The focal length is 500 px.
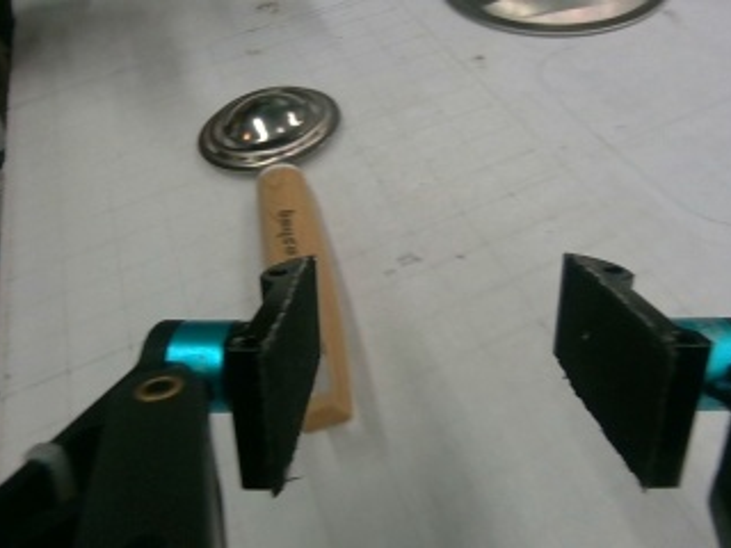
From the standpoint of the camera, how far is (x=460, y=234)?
20.5 cm

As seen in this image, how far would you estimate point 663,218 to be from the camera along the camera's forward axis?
19.7 centimetres

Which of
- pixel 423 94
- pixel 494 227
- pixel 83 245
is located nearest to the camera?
pixel 494 227

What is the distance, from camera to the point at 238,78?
0.960 ft

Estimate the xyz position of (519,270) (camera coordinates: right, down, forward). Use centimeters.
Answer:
(6.0, -0.1, 19.1)

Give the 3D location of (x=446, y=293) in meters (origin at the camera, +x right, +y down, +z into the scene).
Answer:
(0.031, 0.007, 0.189)

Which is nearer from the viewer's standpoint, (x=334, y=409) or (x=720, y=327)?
(x=720, y=327)

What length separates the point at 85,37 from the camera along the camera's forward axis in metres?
0.34

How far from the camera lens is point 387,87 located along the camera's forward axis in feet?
0.89

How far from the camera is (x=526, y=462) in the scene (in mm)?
150

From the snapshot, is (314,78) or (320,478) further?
(314,78)

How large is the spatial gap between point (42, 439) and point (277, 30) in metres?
0.26

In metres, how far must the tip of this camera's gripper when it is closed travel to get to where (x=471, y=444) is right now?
0.07

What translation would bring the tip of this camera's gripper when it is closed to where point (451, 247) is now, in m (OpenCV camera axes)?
(0.021, -0.017, 0.090)

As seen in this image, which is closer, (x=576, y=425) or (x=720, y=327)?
(x=720, y=327)

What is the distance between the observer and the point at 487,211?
0.21 m

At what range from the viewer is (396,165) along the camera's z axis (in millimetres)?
234

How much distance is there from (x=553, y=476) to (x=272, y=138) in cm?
19.3

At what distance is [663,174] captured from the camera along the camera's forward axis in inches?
8.30

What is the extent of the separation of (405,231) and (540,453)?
10.1 cm

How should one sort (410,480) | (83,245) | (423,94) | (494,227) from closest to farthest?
(410,480) → (494,227) → (83,245) → (423,94)

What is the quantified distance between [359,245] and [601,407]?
0.444 feet

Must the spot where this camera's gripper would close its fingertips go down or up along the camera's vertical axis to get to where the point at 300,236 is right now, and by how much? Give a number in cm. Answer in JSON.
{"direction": "up", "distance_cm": 2.0}

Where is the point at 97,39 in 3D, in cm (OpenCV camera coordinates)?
(-18.0, -15.8, 34.0)

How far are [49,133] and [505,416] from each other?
283mm

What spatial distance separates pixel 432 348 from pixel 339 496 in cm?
5.8

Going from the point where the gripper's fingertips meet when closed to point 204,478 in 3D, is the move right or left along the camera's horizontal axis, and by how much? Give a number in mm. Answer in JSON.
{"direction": "left", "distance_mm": 31}
